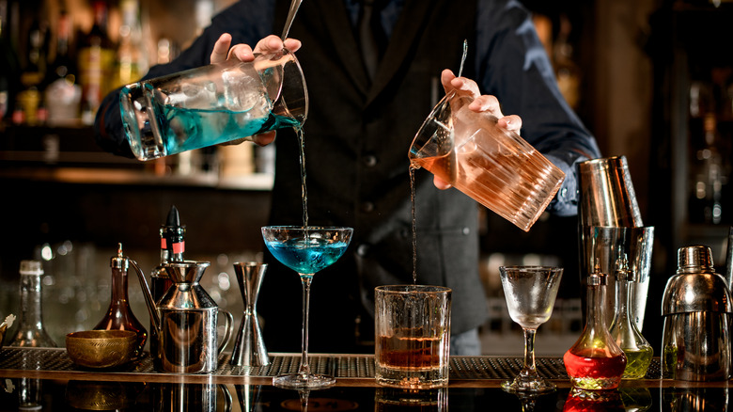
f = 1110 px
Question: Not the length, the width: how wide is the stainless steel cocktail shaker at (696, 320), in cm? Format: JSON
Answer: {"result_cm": 7}

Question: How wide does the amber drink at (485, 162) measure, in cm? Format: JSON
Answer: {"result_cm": 8}

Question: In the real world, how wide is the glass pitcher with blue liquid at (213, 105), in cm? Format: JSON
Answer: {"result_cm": 8}

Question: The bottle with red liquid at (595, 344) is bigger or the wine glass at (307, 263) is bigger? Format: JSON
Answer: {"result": "wine glass"}

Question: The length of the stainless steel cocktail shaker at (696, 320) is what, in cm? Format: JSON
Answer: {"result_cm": 15}

